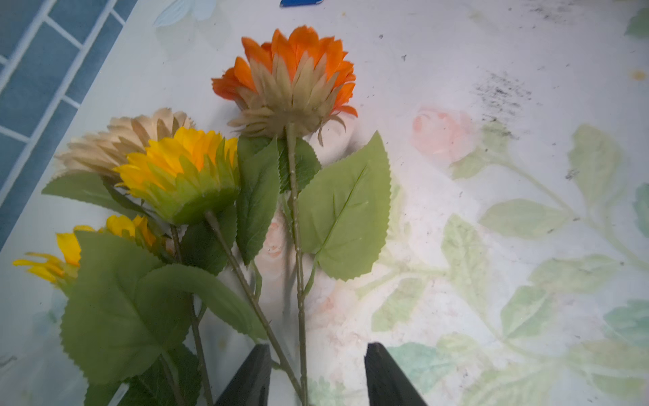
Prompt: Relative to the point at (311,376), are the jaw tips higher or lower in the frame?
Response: Higher

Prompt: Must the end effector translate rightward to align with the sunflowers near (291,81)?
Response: No

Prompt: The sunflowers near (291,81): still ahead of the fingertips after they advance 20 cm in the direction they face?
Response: No

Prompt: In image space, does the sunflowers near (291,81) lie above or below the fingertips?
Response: Above

